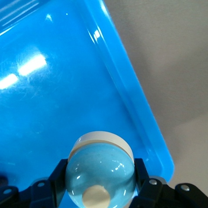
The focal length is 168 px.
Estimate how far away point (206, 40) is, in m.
0.173
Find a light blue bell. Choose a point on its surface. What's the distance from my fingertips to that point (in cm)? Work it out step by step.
Where the fingertips would meet: pixel (101, 165), depth ≈ 16.4 cm
Light blue bell: pixel (101, 171), depth ≈ 12.3 cm
Ahead = object depth - fingertip depth = 12.3 - 16.4 = -4.1 cm
Right of the fingertips ≈ 0.3 cm
Down from the fingertips ≈ -1.1 cm
Straight-line distance = √(ahead² + right² + down²) = √((-4.1)² + 0.3² + (-1.1)²) = 4.3 cm
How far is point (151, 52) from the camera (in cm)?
17.8
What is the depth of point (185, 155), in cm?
22.8
